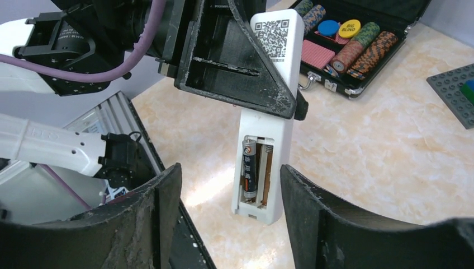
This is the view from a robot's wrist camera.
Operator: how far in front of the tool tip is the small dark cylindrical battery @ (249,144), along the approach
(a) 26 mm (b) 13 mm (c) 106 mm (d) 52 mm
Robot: a
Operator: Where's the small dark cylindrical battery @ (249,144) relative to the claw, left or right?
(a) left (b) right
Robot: b
